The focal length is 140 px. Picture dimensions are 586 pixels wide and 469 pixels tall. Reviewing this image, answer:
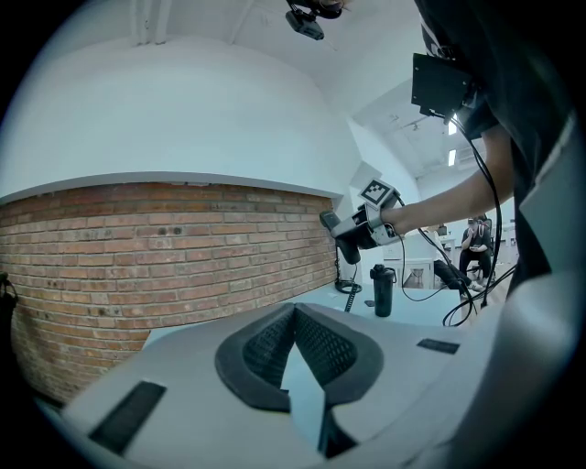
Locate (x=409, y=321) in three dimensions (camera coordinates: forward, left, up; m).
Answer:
(0.376, -0.442, -0.335)

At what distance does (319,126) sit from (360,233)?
1.100 meters

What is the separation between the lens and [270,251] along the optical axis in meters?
0.789

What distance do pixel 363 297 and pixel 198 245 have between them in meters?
0.894

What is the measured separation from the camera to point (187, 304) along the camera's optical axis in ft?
1.684

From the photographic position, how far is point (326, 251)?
1038 mm

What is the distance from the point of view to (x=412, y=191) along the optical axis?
9.042 feet

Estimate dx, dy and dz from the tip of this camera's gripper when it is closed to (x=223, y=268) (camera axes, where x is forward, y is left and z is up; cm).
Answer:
(52.7, 35.2, -12.4)

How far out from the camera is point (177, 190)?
54.6 cm

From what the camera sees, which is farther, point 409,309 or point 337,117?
point 337,117

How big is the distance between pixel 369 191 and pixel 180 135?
791mm

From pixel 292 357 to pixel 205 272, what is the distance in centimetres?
52.4

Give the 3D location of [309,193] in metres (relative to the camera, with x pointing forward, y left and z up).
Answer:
(0.934, -0.112, 0.277)

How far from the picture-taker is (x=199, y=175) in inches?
20.25

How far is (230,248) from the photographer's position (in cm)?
66.8

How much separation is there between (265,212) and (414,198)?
385.9 centimetres

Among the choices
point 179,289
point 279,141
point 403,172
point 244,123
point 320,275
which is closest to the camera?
point 179,289

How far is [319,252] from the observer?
39.18 inches

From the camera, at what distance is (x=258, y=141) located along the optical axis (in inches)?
26.05

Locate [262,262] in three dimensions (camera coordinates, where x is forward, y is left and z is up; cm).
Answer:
(75.2, 17.1, -16.2)

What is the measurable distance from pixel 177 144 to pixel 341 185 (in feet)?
3.518

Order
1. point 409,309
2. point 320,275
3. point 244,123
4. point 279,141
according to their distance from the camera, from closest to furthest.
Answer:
point 409,309, point 244,123, point 279,141, point 320,275

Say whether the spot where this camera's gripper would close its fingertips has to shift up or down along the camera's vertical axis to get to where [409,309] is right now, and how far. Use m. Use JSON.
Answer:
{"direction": "down", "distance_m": 0.279}

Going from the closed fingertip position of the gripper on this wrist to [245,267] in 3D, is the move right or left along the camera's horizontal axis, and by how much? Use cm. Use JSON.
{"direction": "left", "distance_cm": 25.7}

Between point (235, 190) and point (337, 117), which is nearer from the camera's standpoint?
point (235, 190)

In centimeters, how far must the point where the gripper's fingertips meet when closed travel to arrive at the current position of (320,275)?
92.5

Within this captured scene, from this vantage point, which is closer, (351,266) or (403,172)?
(351,266)
